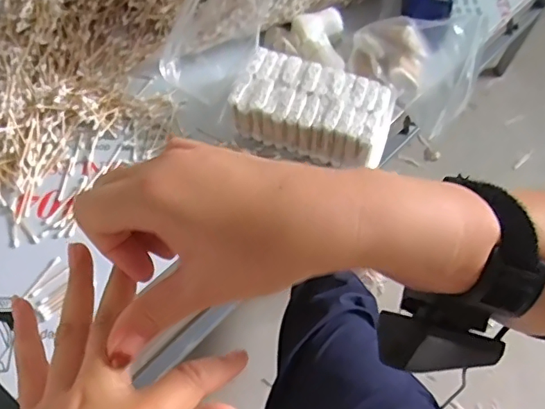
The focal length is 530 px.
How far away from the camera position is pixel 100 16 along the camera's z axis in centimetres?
88.3

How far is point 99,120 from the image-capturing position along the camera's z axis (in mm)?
761

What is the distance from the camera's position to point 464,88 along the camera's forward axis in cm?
76.0

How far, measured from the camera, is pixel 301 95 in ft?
2.41

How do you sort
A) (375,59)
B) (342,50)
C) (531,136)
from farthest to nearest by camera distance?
(531,136), (342,50), (375,59)

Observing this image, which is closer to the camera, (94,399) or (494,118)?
(94,399)

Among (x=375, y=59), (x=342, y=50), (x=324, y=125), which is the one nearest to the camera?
(x=324, y=125)

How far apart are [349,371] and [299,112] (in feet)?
1.12

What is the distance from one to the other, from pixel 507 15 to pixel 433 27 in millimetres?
321

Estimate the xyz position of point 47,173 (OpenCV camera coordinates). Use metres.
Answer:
(-0.312, -0.043, 0.723)

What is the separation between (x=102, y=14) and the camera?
34.84 inches

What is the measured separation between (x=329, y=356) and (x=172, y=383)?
46.0 cm

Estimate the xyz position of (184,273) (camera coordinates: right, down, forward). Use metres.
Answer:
(-0.039, 0.031, 0.231)

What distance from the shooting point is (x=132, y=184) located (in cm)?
23.4

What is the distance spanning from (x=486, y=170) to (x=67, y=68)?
3.793 feet

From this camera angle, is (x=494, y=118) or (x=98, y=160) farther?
(x=494, y=118)

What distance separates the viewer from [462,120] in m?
1.50

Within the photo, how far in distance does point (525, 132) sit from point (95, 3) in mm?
1137

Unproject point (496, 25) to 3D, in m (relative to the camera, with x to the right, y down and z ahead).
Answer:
(0.418, -0.334, 1.008)

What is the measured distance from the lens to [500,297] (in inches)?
9.89

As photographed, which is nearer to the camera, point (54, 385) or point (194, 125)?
point (54, 385)

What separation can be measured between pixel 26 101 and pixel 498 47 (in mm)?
1220

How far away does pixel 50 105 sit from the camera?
74.9cm
